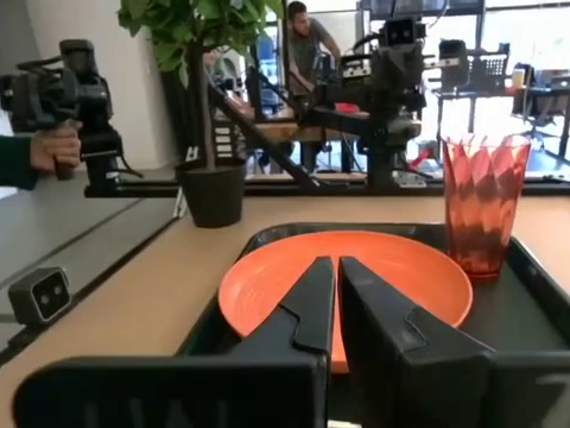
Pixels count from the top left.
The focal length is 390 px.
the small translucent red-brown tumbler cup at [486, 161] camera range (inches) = 16.2
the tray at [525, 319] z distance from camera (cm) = 38.1
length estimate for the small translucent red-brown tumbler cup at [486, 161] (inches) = 6.4
